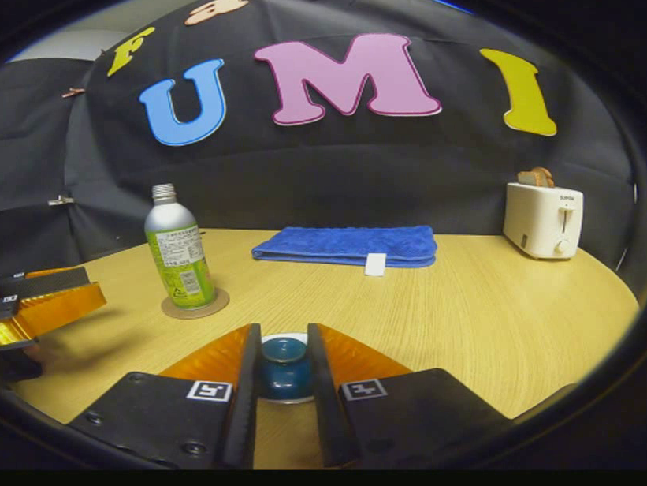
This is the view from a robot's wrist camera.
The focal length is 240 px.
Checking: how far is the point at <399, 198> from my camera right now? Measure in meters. Roughly 0.460 metres.
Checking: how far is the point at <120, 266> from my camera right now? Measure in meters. Roughly 0.400 metres.
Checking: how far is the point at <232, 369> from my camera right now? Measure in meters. Roughly 0.080 metres.
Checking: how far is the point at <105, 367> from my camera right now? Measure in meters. Roughly 0.120 metres.
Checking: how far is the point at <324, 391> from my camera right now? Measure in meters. Roughly 0.070 metres.
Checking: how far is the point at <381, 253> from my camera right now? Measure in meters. Roughly 0.382 metres.
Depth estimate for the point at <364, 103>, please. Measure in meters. Roughly 0.364 metres.
